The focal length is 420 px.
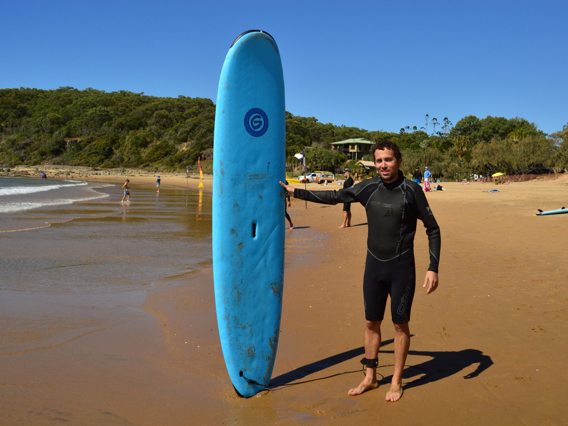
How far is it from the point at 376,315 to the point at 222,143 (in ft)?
5.13

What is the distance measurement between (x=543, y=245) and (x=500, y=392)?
5.36 m

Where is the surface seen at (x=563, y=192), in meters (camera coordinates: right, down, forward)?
(12.94, -0.94, 18.93)

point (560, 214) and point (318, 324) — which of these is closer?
point (318, 324)

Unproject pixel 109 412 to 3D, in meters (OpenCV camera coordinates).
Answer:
(-1.09, 1.25, 2.66)

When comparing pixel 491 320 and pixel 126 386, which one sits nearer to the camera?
pixel 126 386

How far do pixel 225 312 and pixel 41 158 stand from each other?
8858cm

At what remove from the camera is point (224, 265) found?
2924 millimetres

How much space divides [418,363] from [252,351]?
52.7 inches

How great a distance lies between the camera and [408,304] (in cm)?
263

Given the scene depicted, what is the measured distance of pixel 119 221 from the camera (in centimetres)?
1293

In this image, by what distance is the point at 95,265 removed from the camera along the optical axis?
7054mm

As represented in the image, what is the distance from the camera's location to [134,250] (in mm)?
8334

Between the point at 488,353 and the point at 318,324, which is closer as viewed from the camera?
the point at 488,353

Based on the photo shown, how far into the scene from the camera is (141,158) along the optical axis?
7258cm

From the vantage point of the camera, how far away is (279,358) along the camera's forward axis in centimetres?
344

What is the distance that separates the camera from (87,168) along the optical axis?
72164 millimetres

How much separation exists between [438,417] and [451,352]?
103cm

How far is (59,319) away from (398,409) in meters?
3.54

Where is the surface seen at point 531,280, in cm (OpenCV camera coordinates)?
(311, 85, 515)

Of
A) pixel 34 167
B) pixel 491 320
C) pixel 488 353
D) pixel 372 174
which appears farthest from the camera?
pixel 34 167

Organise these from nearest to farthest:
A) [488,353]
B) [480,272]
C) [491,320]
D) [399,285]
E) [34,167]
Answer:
[399,285] < [488,353] < [491,320] < [480,272] < [34,167]

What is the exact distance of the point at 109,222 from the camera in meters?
12.7
